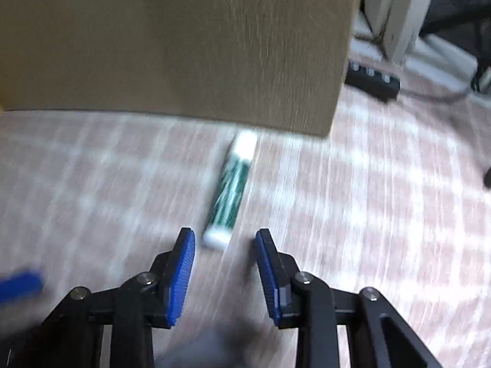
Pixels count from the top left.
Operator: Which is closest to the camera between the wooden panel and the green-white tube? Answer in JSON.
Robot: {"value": "wooden panel"}
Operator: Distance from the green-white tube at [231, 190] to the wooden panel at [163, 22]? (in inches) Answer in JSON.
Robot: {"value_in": 4}
